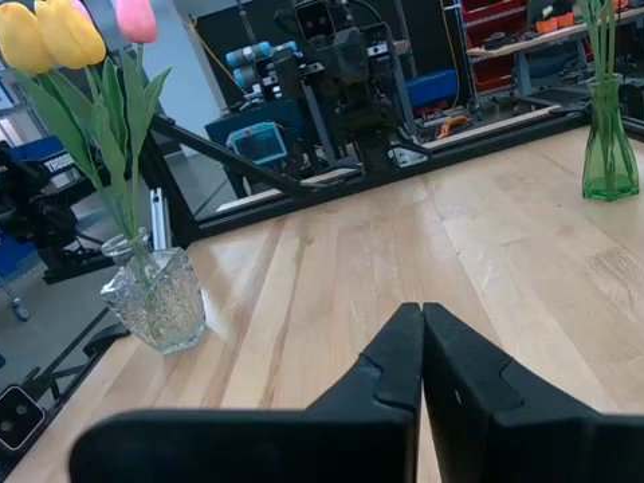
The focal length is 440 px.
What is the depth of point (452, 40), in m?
4.655
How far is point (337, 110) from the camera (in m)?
0.673
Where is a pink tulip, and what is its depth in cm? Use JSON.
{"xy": [137, 20], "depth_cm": 43.6}
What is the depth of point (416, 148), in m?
0.776
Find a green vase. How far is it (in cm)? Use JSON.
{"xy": [612, 183], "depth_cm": 46.9}
